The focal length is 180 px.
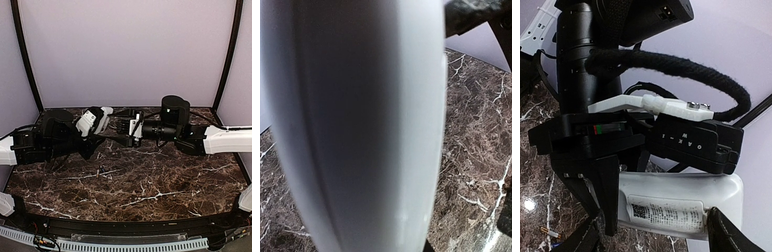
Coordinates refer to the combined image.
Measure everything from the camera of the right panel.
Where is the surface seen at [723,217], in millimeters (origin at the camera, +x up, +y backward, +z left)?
(-46, -76, -38)

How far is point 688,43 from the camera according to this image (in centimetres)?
55.8

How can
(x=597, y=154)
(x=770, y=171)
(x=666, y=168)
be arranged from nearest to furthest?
(x=597, y=154), (x=770, y=171), (x=666, y=168)

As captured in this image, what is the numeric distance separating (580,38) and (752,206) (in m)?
0.68

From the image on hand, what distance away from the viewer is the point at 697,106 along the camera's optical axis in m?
0.09

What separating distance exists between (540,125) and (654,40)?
0.53 meters

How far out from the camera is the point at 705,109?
86mm

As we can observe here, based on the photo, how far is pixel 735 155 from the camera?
7.8 centimetres

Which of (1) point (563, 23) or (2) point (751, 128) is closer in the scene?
(1) point (563, 23)

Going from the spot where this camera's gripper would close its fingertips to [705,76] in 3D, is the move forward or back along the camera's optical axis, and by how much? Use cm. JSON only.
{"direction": "back", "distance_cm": 3.4}

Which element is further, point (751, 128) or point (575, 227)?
point (751, 128)

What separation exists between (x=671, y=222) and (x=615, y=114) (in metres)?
0.08

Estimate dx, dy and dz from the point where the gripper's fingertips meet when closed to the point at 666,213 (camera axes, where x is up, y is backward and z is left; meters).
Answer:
(-0.003, -0.011, -0.007)

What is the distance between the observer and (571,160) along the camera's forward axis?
0.12m

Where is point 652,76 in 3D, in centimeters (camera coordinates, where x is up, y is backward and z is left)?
(17.3, -62.0, -2.1)

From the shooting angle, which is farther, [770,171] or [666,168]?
[666,168]

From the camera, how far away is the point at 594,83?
12.7 cm

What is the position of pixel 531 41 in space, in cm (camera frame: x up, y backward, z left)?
(18.0, -30.5, 24.8)

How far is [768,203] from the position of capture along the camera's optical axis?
472mm

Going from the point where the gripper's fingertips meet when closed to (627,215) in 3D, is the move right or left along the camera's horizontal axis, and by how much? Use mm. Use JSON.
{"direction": "left", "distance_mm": 20}

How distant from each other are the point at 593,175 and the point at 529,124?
1.300 ft

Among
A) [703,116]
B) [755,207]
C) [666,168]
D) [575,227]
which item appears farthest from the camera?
[666,168]

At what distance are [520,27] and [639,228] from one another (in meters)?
0.71

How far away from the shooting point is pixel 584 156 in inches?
4.08

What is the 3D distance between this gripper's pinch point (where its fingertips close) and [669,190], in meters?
0.02

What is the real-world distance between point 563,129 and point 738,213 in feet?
0.36

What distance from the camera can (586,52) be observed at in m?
0.12
